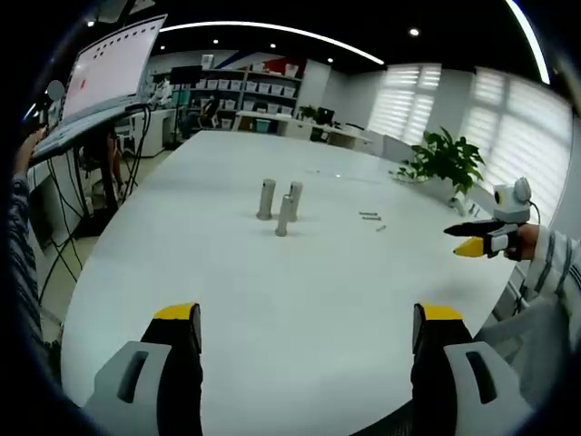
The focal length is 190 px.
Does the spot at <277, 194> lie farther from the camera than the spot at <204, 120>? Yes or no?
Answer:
no
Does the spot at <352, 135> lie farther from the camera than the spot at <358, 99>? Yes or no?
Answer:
no
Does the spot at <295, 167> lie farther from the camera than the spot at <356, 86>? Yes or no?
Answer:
no
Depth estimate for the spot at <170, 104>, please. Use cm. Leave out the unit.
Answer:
256
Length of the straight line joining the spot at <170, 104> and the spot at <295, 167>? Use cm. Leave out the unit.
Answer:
390
